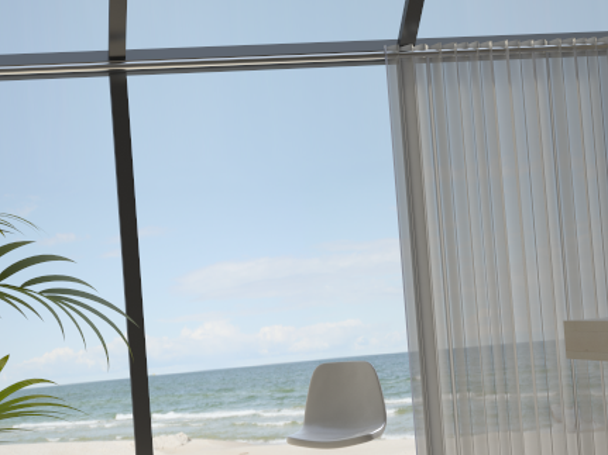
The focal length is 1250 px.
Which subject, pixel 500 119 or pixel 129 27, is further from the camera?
pixel 129 27

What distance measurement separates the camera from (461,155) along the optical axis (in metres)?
5.88

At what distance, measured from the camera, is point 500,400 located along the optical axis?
5.88 metres

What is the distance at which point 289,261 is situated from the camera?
1609cm

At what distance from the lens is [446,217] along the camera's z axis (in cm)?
589

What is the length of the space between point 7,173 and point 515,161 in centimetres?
1070

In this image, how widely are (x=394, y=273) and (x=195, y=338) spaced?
2.67m

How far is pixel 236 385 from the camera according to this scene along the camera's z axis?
15926mm

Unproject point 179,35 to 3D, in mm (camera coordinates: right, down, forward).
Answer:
(-1610, -2479, 16138)

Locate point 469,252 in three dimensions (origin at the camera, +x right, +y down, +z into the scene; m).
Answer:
(0.76, 0.12, 5.86)

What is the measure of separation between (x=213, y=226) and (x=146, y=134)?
4.81 ft

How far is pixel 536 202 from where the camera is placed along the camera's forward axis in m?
6.01

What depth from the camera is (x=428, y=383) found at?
5823 millimetres

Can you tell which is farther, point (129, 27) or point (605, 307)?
point (129, 27)

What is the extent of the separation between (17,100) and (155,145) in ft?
6.05

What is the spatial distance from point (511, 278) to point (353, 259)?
10.2 meters

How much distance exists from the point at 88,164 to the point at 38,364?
8.61 ft

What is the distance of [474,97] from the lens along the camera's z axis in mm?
5968

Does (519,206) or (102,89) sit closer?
(519,206)

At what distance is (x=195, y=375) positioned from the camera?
52.1 feet

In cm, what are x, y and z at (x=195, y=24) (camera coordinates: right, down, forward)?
(-141, -263, 1617)
